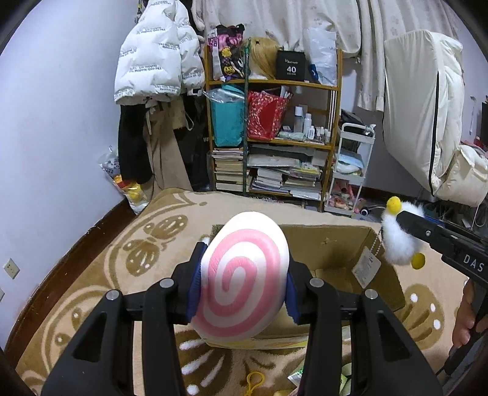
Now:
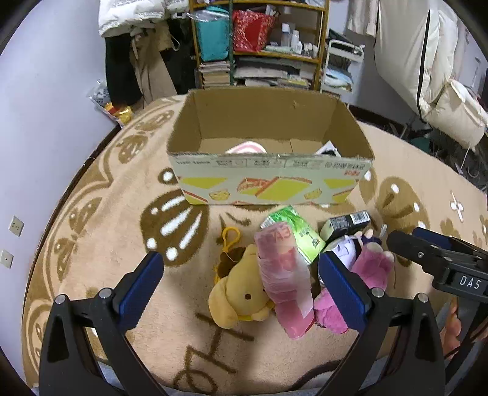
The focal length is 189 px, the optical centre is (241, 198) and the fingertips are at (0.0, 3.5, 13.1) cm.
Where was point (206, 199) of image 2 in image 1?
[230, 349]
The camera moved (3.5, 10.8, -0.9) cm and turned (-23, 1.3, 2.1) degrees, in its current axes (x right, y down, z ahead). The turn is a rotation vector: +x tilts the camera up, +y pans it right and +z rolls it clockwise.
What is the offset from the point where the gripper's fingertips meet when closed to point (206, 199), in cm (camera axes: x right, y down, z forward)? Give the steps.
Same point in image 1: (230, 349)
Lens distortion: too large to triangulate
Depth by eye ≈ 26.1 cm
Right of the camera = (x − centre x) × depth / focal length = (206 − 241) × 26.1 / 189 = -4.8 cm
Down from the camera = (y − centre y) × depth / focal length = (199 − 198) × 26.1 / 189 = 0.1 cm
From the fingertips = (right, down, depth) − fingertips = (-4.8, 0.1, 26.1) − (0.0, 3.5, 13.1) = (-4.8, -3.4, 13.0) cm
Would the fingertips close on that exact spot? no
